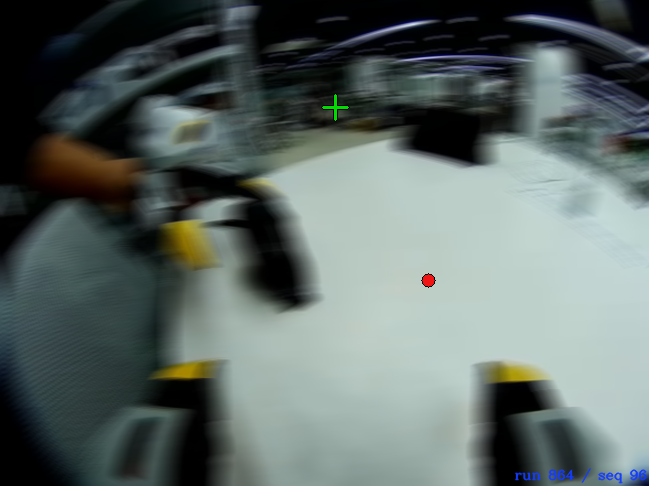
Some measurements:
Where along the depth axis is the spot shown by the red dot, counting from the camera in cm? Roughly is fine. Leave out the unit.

21

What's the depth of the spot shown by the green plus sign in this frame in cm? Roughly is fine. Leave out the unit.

434

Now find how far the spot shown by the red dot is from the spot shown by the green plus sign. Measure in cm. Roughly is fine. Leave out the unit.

505

